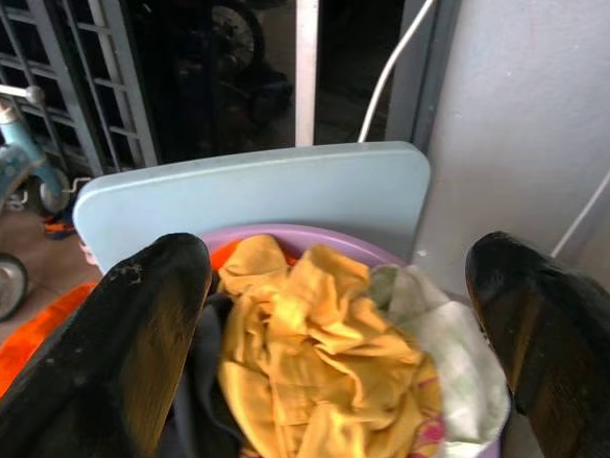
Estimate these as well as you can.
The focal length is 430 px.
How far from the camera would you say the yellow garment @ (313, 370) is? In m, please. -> 0.262 m
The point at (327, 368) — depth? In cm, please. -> 26.5 cm
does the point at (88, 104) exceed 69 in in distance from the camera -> No
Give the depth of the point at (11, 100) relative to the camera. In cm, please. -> 109.5 cm
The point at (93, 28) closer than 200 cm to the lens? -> Yes
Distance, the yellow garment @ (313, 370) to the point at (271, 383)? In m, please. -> 0.027 m
